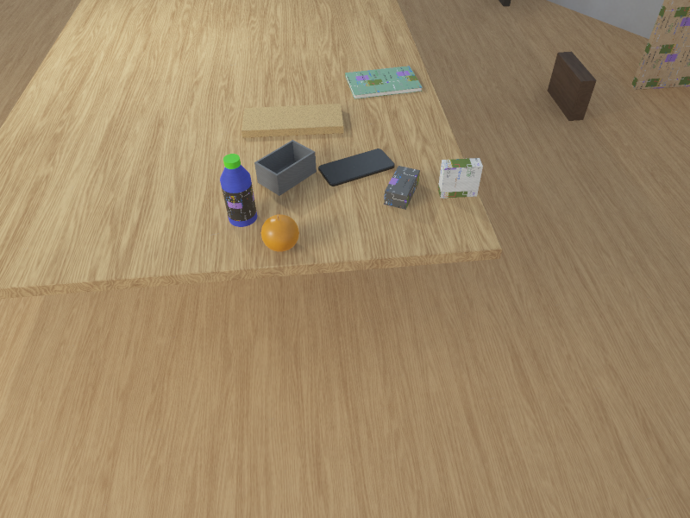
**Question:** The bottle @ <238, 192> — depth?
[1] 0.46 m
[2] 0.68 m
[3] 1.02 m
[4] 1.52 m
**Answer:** 3

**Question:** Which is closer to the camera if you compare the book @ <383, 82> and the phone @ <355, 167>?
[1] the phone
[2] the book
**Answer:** 1

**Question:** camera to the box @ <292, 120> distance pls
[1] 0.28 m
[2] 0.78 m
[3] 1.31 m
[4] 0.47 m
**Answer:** 3

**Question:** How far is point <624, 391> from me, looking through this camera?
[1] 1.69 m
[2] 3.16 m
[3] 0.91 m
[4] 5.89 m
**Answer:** 1

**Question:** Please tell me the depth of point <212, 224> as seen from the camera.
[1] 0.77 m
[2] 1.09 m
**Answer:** 2

